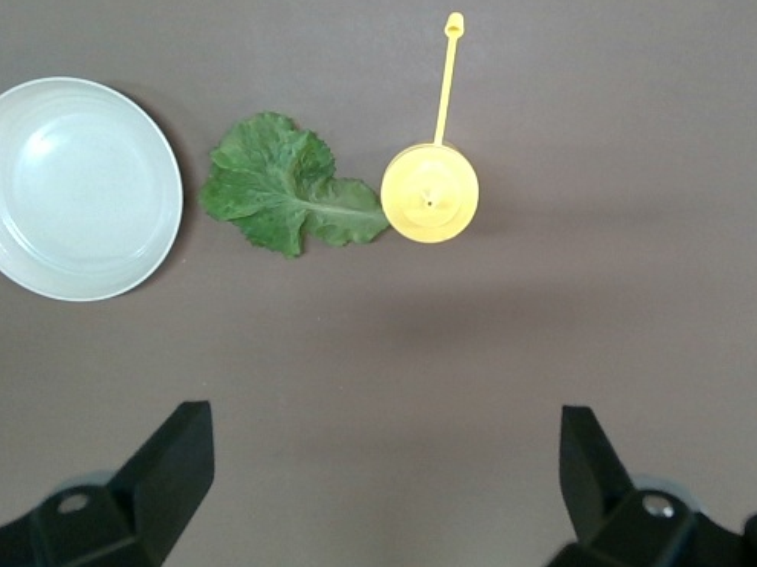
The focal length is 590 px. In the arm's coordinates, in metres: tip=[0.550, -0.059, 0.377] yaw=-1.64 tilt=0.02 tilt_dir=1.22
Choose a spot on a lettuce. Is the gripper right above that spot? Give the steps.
Lettuce: pixel (282, 184)
Spot straight below the gripper: (424, 223)
Gap right in the image: about -0.124 m
Gap up in the image: about 0.040 m
Image right, in the arm's axes = (cos(yaw), sin(yaw)) = (cos(-1.64), sin(-1.64)) = (-0.069, -0.998)
Image up, in the arm's axes = (-sin(yaw), cos(yaw)) = (0.998, -0.069)
Move = gap right * image right + gap up * image up = -0.124 * (-0.069, -0.998) + 0.040 * (0.998, -0.069) = (0.048, 0.121) m
Goal = tip + move = (0.550, -0.059) + (0.048, 0.121) = (0.598, 0.062) m
Distance to move = sqrt(0.048^2 + 0.121^2) = 0.130 m
Lined up (within 0.02 m)? 0.130 >= 0.02, so no
